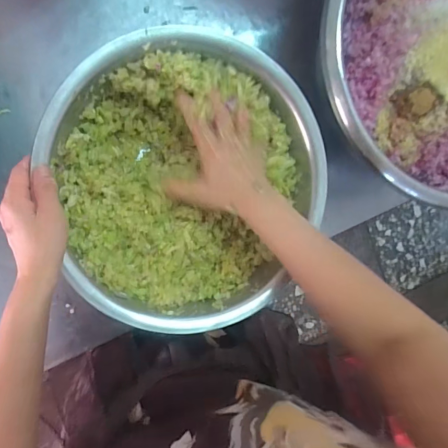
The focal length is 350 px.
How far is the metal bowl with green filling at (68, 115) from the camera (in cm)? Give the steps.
Endpoints: (174, 23), (174, 334)
Real size ~ 39.4 cm
Size in pixels = 334 - 23 = 311 px
Distance from the camera = focal length * real size / size in pixels = 350 * 39.4 / 311 = 44.3 cm
